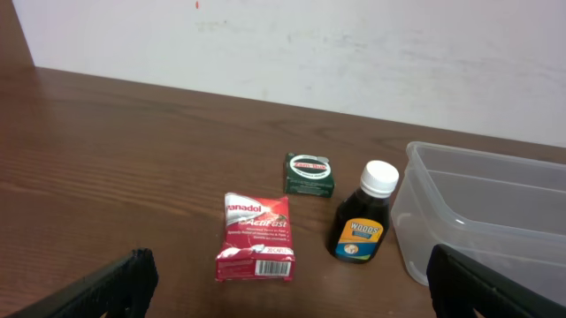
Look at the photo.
Which thirds line could the white cap at column 380, row 176 reach without crossing the centre of the frame: left or right?
a) right
b) left
a) right

If you had to point to where the white cap at column 380, row 176 is, would you point right or left of centre?
a) left
b) right
b) right

From which side should air be blown at the container at column 480, row 202 to move it away from the photo's middle, right or left?
a) left
b) right
a) left

